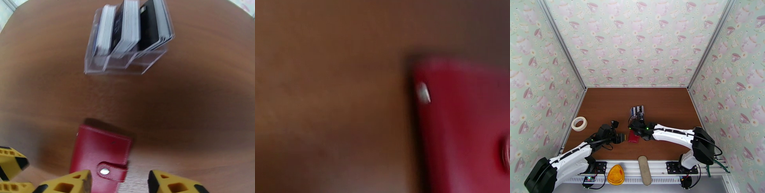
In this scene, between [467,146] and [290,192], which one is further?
[467,146]

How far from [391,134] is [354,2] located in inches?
2.59

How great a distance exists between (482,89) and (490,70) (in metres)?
0.01

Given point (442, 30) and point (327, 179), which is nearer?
point (327, 179)

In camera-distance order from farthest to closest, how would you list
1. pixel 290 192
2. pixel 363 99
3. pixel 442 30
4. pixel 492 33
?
pixel 492 33 > pixel 442 30 > pixel 363 99 > pixel 290 192

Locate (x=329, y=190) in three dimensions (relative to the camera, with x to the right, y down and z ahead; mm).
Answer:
(-22, 37, 130)

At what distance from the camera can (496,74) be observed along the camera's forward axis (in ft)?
0.59

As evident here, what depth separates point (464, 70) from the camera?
0.17 m

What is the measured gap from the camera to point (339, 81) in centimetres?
14.4

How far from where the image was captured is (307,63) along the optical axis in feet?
0.45

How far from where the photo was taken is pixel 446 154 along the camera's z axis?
0.489ft

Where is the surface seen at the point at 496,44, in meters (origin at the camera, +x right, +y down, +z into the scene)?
(0.072, -0.035, 0.204)

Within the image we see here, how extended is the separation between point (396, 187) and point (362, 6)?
0.09m

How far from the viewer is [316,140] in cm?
13.3

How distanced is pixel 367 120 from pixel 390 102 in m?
0.02

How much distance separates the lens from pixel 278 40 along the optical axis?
0.13m

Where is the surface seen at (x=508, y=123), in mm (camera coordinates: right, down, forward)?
(70, 15, 176)

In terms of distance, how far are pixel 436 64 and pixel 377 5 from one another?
0.140ft

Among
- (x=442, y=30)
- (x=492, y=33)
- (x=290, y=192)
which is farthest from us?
(x=492, y=33)

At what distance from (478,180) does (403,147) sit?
0.135 feet

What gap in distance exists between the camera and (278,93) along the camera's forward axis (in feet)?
0.42

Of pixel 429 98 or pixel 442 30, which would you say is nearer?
pixel 429 98

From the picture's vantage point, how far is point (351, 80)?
5.78 inches
